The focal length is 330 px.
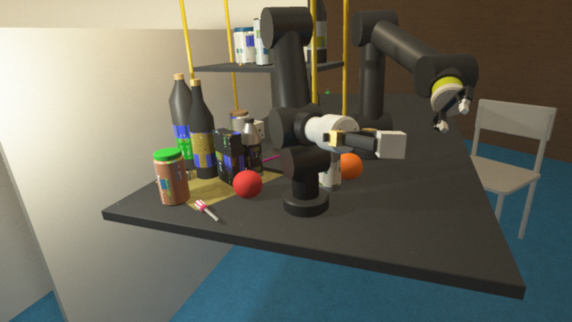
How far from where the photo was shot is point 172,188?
2.747 ft

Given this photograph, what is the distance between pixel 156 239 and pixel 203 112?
81.6 cm

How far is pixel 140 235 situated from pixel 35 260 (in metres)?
0.853

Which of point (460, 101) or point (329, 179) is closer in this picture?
point (460, 101)

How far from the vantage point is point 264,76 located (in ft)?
8.008

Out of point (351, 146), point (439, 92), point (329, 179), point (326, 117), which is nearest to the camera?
point (351, 146)

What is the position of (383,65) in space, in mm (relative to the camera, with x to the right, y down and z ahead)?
(309, -303, 1032)

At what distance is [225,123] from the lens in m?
1.969

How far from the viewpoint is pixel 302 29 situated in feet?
2.338

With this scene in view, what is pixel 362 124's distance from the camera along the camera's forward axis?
107.0 cm

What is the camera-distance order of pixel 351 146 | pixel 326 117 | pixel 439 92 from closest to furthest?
pixel 351 146
pixel 326 117
pixel 439 92

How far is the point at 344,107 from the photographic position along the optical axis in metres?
1.050

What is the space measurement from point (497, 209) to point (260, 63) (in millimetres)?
1601

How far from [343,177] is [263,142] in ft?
1.629

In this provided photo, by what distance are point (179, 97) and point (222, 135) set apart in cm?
22.1

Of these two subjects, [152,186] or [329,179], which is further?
[152,186]

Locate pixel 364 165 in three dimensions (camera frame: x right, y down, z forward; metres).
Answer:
(0.257, 0.014, 1.062)

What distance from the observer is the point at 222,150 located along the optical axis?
94.0 centimetres

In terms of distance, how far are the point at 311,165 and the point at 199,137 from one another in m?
0.397

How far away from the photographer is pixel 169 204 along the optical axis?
853 millimetres

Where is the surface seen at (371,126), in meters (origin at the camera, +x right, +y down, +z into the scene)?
(0.281, -0.113, 1.074)

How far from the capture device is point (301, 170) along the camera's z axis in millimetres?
733

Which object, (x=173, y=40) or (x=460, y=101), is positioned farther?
(x=173, y=40)
